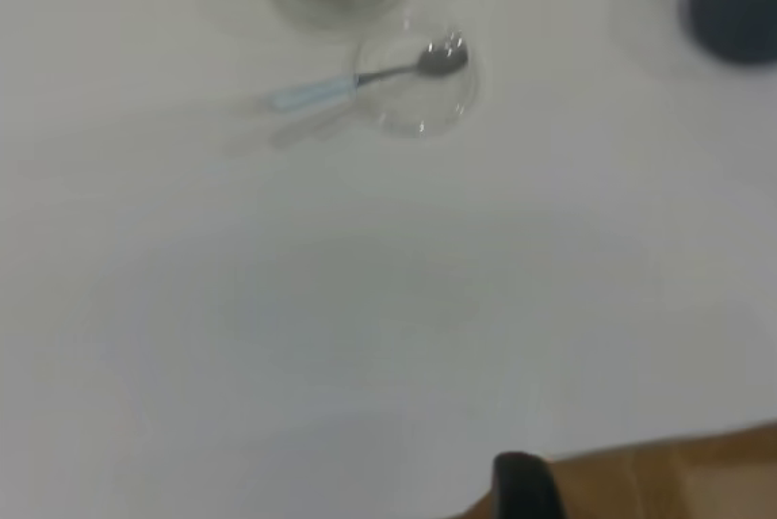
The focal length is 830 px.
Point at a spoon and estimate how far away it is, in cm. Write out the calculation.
Position in the image: (444, 57)
Edge pixels: (279, 110), (465, 49)
Apparent span = √((465 − 279)² + (110 − 49)²) = 196 px
Actual span ≈ 13.6 cm
Distance from the camera = focal length × actual span ÷ apparent span = 830 × 13.6 ÷ 196 = 57.6 cm
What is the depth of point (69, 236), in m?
0.531
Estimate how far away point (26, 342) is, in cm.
50.8
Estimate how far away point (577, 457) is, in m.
0.494
